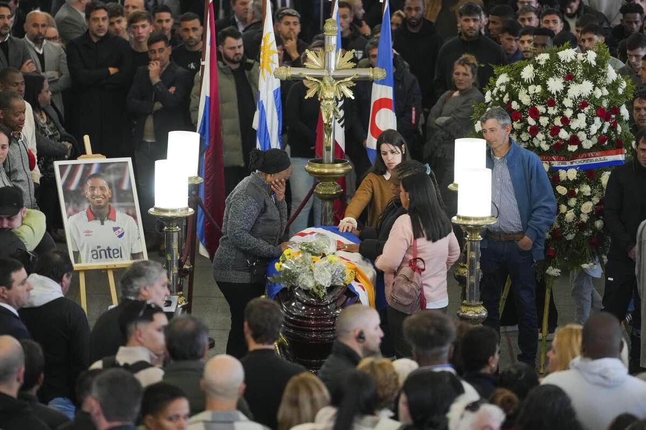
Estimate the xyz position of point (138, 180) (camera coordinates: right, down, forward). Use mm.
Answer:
(-1994, -377, 21844)

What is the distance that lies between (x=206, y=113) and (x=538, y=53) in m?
3.82

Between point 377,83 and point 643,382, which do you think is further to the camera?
point 377,83

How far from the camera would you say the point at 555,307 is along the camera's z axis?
58.7 ft

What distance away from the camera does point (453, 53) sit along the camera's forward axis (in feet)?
72.5

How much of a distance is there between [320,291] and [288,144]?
7.64 m

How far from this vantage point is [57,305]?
11.6 metres

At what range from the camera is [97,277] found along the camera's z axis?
20.1m

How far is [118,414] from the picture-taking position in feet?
28.0

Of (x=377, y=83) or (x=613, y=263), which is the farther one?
(x=377, y=83)

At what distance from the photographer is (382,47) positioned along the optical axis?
19.3 metres

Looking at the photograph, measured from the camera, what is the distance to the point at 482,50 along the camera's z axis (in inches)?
871

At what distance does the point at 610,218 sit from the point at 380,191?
1774mm

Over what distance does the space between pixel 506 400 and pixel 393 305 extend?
4128mm

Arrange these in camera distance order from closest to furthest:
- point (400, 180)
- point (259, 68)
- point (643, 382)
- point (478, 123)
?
point (643, 382) < point (400, 180) < point (478, 123) < point (259, 68)

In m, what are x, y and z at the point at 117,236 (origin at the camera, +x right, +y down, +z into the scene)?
(-1.68, 0.18, 16.47)

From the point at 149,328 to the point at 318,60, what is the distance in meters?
5.58

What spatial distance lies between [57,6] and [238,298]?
37.1ft

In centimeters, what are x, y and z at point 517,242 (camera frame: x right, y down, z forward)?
(149, 21, 1548)

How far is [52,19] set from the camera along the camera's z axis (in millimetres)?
22500

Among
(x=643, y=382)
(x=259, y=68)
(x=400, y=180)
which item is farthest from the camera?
(x=259, y=68)

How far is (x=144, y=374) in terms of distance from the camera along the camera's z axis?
32.2ft

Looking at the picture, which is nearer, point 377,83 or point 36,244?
point 36,244
